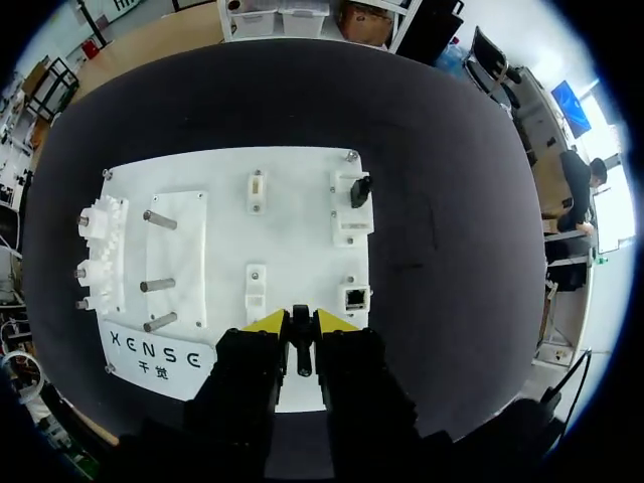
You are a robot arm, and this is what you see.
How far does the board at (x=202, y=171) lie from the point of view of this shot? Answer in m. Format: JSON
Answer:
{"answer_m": 0.173}
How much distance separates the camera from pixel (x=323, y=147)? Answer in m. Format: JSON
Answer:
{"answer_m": 0.187}
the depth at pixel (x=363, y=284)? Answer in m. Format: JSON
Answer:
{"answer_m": 0.174}
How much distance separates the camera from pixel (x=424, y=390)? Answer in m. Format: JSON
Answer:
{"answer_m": 0.175}
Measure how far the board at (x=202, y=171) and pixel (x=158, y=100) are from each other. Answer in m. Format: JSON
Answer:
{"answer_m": 0.158}
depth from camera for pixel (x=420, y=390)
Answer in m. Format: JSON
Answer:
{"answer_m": 0.174}
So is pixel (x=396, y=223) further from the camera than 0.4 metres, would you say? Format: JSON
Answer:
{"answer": false}
